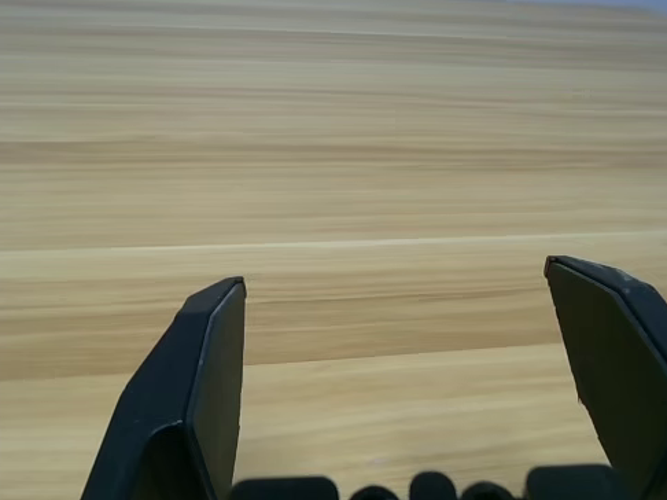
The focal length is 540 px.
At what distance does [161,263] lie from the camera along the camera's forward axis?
25.6cm

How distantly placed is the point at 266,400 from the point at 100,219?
0.138m

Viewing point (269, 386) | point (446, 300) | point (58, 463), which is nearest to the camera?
point (58, 463)

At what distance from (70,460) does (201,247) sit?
11.8cm

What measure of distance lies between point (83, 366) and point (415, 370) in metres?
0.131

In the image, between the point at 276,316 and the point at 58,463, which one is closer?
the point at 58,463

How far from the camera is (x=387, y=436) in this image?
19.6 cm

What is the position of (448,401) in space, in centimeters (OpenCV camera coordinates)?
(4.5, 5.9, 21.0)

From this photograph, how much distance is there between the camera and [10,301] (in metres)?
0.228

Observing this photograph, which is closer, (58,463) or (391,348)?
(58,463)

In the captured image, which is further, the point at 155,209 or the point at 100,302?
the point at 155,209

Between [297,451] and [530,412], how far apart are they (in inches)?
3.62

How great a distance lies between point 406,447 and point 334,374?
4.1cm

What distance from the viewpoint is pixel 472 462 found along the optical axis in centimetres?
18.9

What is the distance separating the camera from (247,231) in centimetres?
28.1

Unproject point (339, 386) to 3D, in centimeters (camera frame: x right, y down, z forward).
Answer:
(0.2, 5.4, 21.1)

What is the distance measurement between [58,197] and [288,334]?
0.151m

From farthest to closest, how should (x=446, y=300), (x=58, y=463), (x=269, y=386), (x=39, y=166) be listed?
(x=39, y=166) → (x=446, y=300) → (x=269, y=386) → (x=58, y=463)

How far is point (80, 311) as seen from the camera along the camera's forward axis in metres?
0.228

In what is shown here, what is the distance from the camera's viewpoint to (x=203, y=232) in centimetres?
27.6

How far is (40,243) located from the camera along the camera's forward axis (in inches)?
10.05

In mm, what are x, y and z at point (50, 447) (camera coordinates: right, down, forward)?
(-93, 65, 176)

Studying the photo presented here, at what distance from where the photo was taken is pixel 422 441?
195 mm
